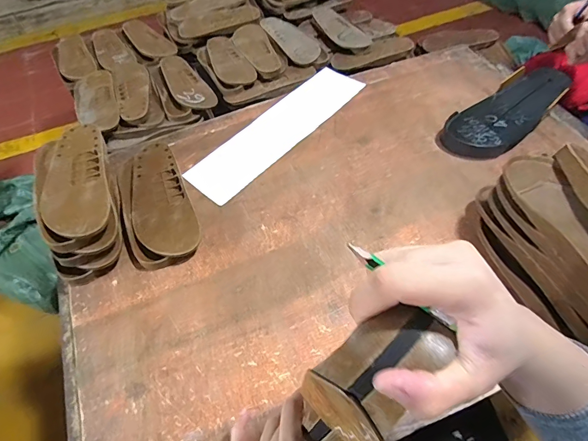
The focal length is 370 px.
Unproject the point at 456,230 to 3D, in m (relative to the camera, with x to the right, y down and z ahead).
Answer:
(0.240, 0.017, 0.571)

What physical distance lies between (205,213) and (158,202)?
73 millimetres

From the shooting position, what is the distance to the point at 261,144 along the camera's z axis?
67.0 centimetres

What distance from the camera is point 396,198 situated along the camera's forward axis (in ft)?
1.984

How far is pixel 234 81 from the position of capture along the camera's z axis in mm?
965

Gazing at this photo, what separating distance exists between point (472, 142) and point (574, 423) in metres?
0.480

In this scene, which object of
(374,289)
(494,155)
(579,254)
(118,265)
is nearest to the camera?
(374,289)

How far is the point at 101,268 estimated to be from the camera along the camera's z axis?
1.642 feet

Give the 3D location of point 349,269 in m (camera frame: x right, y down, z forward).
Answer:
(0.077, 0.070, 0.526)

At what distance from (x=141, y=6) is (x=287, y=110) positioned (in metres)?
1.986

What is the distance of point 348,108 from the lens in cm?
72.4

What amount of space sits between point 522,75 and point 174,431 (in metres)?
0.815

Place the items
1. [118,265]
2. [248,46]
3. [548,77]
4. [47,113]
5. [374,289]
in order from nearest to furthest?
[374,289] → [118,265] → [548,77] → [248,46] → [47,113]

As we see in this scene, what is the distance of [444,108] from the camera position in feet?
2.413

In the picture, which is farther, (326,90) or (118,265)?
(326,90)

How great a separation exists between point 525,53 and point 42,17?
2.383m

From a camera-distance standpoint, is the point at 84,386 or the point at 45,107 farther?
the point at 45,107

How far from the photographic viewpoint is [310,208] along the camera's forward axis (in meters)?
0.589

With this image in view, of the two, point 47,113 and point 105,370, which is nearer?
point 105,370

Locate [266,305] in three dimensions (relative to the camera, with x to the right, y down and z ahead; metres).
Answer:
(-0.038, 0.115, 0.490)

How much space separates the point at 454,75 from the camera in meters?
0.787

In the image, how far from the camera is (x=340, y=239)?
558 millimetres

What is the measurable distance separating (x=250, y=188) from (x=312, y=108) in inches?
8.41
